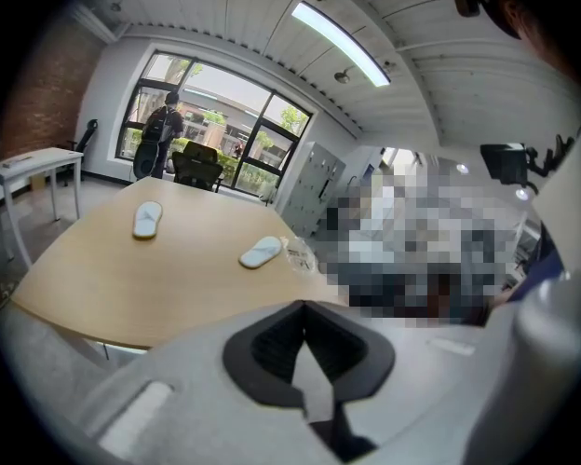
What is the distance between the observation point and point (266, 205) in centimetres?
285.4

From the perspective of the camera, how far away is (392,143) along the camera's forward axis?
201.2 centimetres

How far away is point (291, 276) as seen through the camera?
0.49 m

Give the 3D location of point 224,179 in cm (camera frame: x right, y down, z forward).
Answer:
(-134.4, -107.9, 262.4)

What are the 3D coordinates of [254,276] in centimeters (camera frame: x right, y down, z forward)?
(-11.1, 13.5, 41.6)

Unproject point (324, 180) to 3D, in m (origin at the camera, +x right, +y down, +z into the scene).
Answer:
(0.654, -1.016, 2.571)

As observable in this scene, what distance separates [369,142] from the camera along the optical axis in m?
2.51

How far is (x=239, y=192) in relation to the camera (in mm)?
2776

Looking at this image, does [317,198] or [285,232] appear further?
[317,198]

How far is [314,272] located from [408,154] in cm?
635.1

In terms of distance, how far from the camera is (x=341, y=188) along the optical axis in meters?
3.27

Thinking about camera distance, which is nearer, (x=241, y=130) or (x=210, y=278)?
(x=210, y=278)

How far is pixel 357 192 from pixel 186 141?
388.8 cm

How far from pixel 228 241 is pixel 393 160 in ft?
18.22

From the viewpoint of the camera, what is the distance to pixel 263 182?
9.652 ft

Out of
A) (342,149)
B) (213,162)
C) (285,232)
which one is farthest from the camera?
(342,149)

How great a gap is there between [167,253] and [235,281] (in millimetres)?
214

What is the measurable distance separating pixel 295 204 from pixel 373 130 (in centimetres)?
241.0

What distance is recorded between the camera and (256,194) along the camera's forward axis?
3.01 meters

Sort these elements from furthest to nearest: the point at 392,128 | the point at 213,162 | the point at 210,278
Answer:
the point at 392,128 > the point at 213,162 > the point at 210,278

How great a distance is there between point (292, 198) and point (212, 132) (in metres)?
2.00

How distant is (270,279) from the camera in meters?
0.43

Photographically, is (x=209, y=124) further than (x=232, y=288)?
Yes
